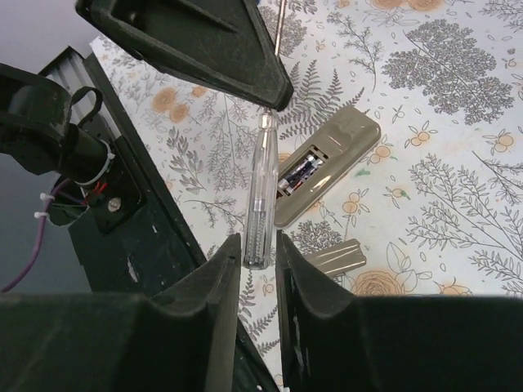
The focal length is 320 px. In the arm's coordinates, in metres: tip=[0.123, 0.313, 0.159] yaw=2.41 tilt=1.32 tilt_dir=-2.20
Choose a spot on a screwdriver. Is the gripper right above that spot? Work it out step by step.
Screwdriver: at (257, 236)
Going straight down, the gripper lands at: (258, 240)
Gap right in the picture ≈ 0.002 m
Gap up in the picture ≈ -0.001 m
Picture right, in the arm's axes = (cos(yaw), sin(yaw)) = (cos(2.41), sin(2.41)) = (-0.744, 0.668)
Picture up, in the arm's axes = (-sin(yaw), cos(yaw)) = (-0.668, -0.744)
Move = gap right × picture right + gap up × picture up = 0.002 × (-0.744, 0.668) + (-0.001) × (-0.668, -0.744) = (-0.001, 0.002) m
Goal = tip + move = (0.123, 0.313) + (-0.001, 0.002) = (0.122, 0.315) m
Distance to move = √((-0.001)² + 0.002²) = 0.002 m
Lined up (within 0.02 m)? 0.002 < 0.02, so yes
